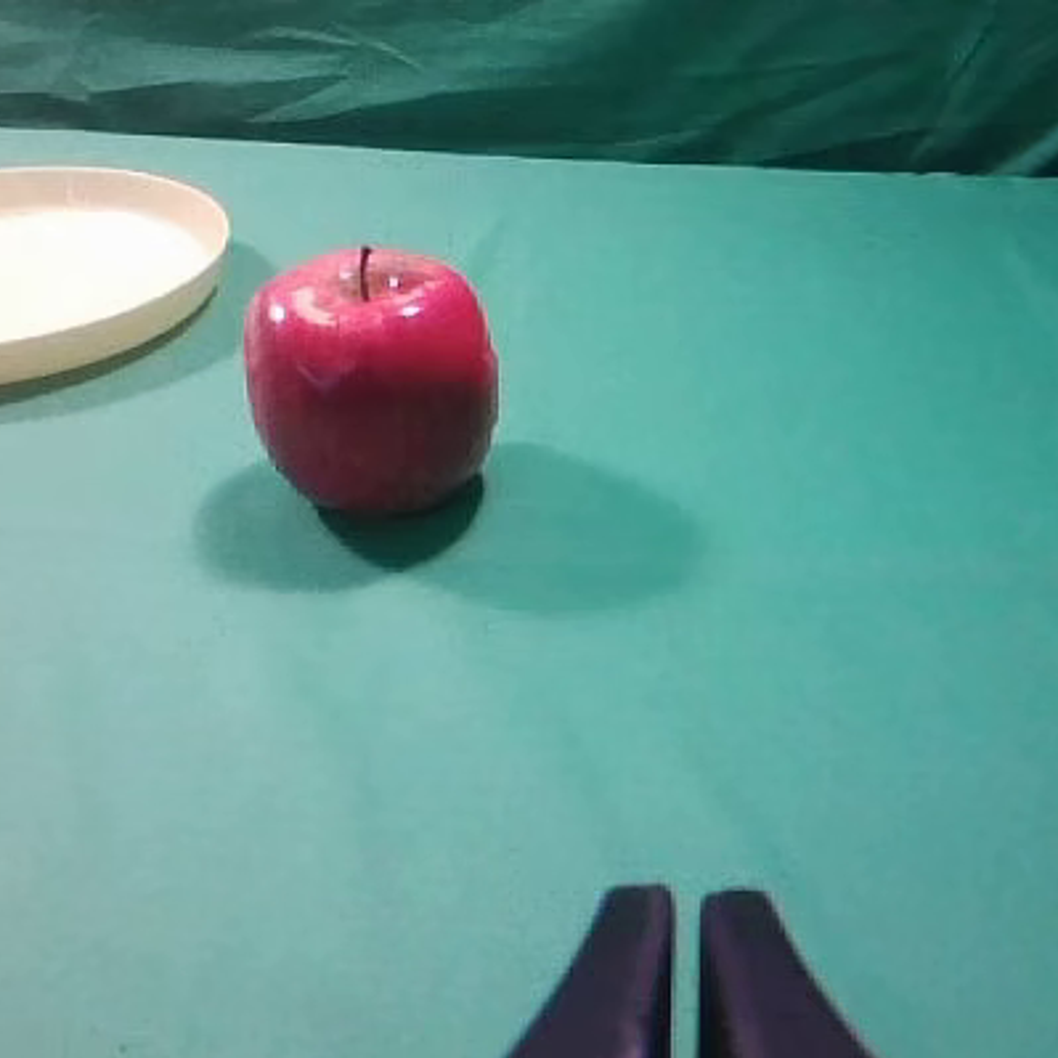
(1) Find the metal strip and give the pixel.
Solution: not in this picture
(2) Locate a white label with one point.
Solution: white label not found
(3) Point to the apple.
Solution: (369, 377)
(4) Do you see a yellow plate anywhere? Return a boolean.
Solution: true
